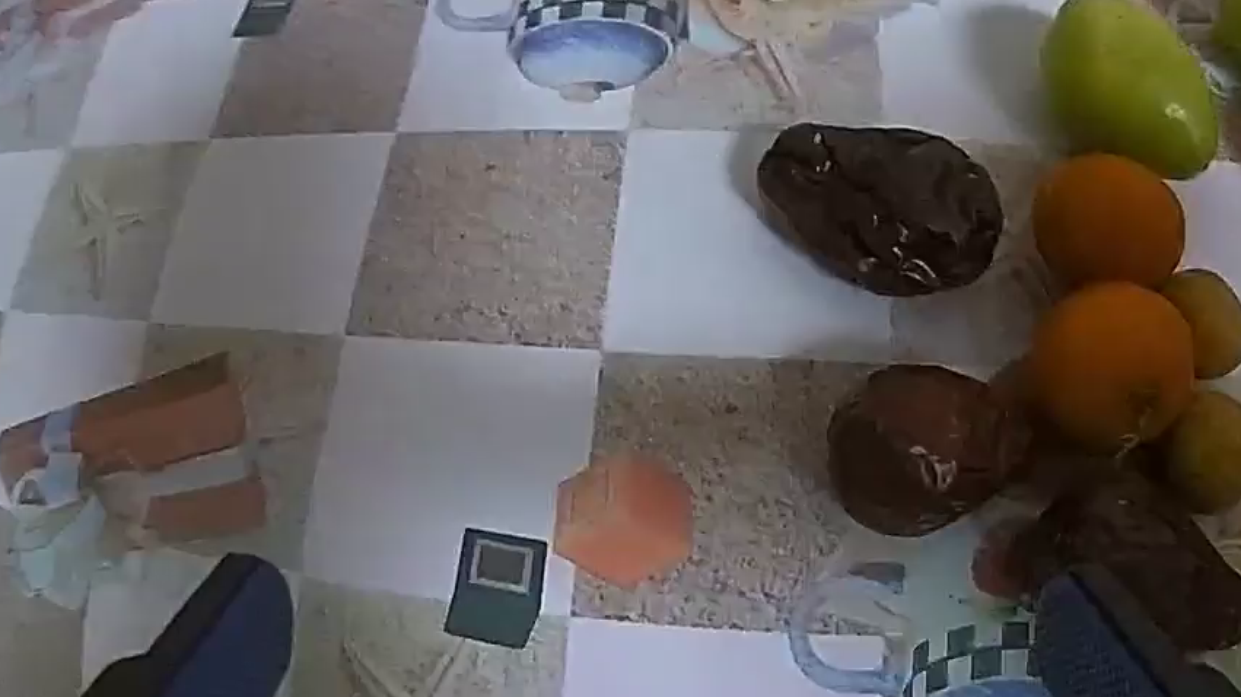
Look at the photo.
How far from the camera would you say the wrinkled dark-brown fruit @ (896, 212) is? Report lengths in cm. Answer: 19 cm
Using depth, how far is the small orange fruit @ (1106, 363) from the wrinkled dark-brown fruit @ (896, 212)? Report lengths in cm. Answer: 6 cm
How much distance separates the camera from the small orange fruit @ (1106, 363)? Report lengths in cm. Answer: 17 cm
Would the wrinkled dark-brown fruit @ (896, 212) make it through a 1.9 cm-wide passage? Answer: No
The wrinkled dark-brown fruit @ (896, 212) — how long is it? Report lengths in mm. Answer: 54 mm
